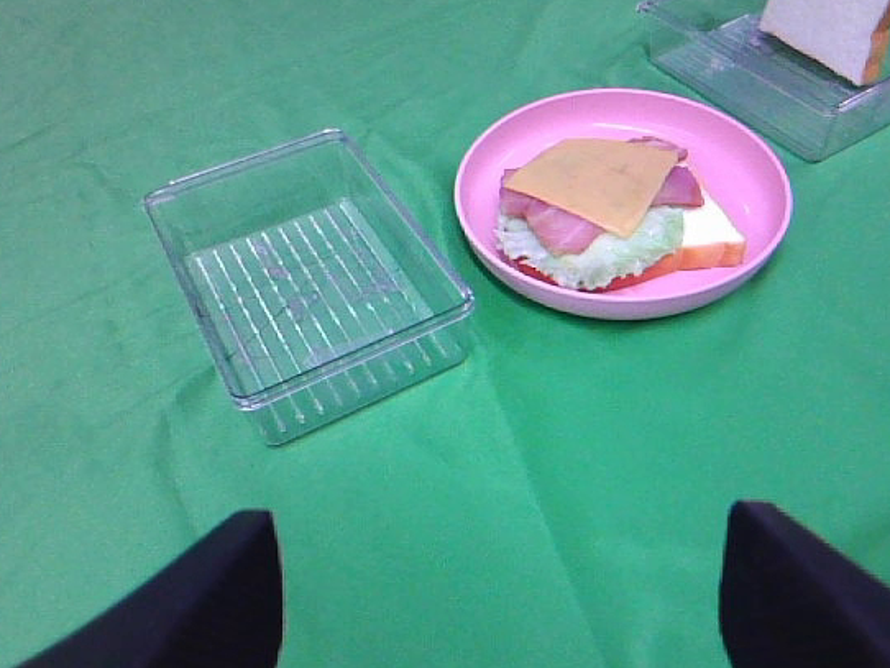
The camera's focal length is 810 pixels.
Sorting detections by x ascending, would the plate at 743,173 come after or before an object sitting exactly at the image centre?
after
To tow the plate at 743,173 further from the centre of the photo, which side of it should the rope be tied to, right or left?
right
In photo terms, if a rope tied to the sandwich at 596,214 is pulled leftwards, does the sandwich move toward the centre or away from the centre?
toward the centre
